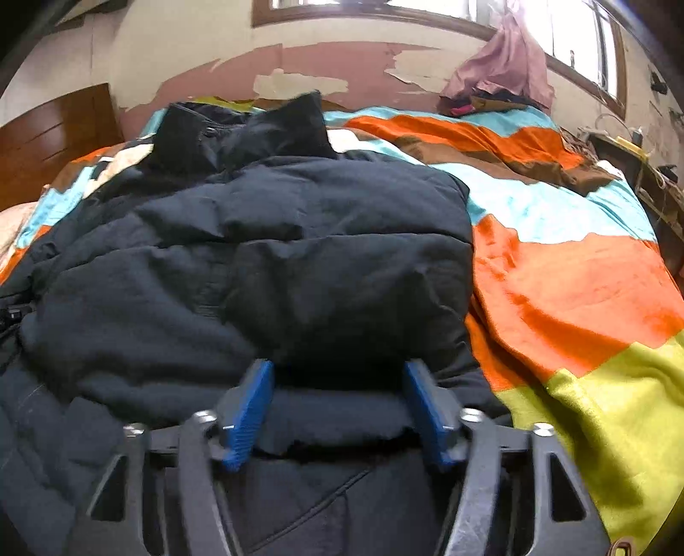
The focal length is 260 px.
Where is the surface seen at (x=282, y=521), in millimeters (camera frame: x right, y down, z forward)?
(-19, 76, 65)

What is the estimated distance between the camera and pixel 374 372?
11.9 centimetres

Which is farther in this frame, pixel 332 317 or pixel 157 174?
pixel 157 174

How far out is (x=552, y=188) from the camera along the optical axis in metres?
0.354

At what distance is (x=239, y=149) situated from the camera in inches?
9.79

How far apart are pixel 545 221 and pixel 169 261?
42.2 centimetres

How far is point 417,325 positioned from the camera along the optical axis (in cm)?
11.1

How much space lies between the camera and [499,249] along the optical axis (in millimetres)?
196

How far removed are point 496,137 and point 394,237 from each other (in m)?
0.676

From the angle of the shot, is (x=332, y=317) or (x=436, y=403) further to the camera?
(x=332, y=317)

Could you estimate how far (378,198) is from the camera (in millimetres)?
148

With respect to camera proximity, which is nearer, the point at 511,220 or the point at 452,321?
the point at 452,321

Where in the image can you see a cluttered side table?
[641,163]

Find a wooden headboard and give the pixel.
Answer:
[51, 141]

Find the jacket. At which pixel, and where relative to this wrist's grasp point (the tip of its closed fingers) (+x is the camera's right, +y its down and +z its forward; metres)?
(278, 257), offset (-0.029, -0.056, -0.006)

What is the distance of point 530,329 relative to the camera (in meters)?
0.129

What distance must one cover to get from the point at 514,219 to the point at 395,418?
29.1cm

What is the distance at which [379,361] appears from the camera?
0.116 metres

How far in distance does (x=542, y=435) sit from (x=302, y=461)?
0.086 metres

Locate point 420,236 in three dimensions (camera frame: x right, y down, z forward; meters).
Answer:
(0.042, -0.031, 0.126)
